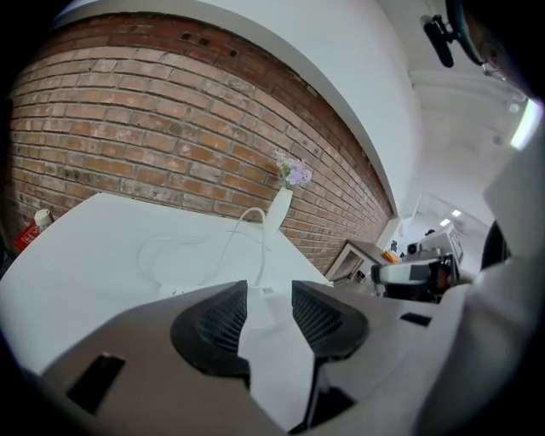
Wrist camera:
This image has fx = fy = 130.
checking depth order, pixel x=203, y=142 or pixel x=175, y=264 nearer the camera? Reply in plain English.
From the camera's viewpoint, the closer of pixel x=203, y=142 and pixel x=175, y=264 is pixel x=175, y=264.
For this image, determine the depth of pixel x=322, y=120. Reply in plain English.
The photo places pixel x=322, y=120 at a depth of 54.0 centimetres.
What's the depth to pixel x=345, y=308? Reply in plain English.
In this image, the depth of pixel x=345, y=308 is roughly 4.8 centimetres.
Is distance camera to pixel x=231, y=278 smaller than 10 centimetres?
Nope
